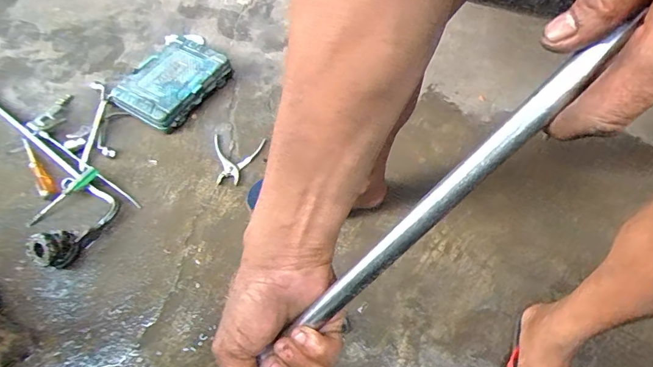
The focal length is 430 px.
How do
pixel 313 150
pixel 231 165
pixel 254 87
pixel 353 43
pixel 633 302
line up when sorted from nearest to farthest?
1. pixel 353 43
2. pixel 313 150
3. pixel 633 302
4. pixel 231 165
5. pixel 254 87

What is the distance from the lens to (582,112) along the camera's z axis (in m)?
0.20

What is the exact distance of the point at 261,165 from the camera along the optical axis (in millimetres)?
919

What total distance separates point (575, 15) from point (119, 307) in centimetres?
79.8

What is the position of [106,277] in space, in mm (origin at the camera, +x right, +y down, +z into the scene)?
(-406, 174, 791)

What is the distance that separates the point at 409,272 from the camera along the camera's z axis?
2.576ft

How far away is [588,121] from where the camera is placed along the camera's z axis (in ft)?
0.64

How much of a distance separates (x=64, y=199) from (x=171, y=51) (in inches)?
16.37

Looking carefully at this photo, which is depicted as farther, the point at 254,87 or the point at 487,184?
the point at 254,87

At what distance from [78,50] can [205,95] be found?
0.38 metres

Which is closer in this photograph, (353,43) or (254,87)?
(353,43)

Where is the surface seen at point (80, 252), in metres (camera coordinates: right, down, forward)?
(-0.464, 0.131, 0.810)

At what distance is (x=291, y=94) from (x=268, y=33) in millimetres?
949

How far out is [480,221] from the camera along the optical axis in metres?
0.85

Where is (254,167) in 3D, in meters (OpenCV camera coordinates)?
(-0.152, -0.033, 0.911)

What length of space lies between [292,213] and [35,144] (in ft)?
3.02

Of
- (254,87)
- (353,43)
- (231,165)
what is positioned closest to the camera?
(353,43)

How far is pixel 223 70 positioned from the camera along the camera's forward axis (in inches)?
39.37

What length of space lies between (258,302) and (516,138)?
0.19 meters

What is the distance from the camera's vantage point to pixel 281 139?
0.28 m

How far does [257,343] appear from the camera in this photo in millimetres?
295

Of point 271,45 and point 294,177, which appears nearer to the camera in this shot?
point 294,177

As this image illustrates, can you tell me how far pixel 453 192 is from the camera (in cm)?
23.9
